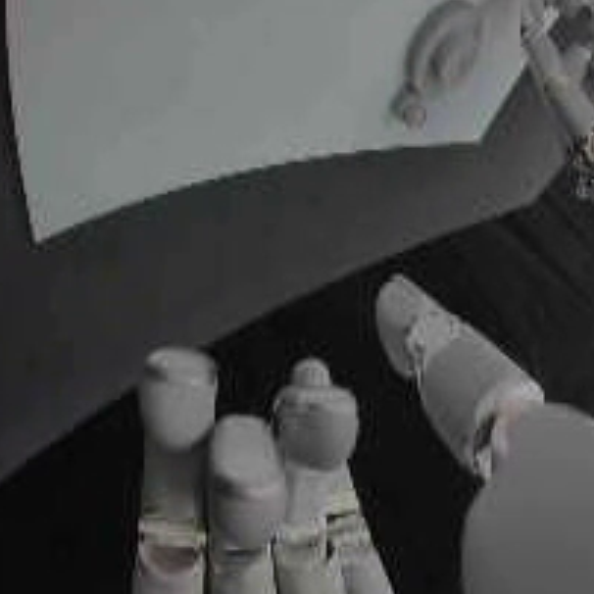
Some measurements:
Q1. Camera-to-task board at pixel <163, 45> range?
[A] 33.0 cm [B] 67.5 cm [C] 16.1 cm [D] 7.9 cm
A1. [C] 16.1 cm

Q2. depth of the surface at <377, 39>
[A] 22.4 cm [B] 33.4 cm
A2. [A] 22.4 cm

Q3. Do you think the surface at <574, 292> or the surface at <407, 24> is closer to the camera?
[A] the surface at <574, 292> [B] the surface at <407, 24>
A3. [B] the surface at <407, 24>

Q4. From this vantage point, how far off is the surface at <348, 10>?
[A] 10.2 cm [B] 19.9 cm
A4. [B] 19.9 cm

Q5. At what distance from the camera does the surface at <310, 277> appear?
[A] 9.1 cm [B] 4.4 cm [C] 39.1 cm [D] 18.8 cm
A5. [C] 39.1 cm

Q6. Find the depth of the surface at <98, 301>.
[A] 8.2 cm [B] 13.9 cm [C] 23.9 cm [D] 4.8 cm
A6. [C] 23.9 cm

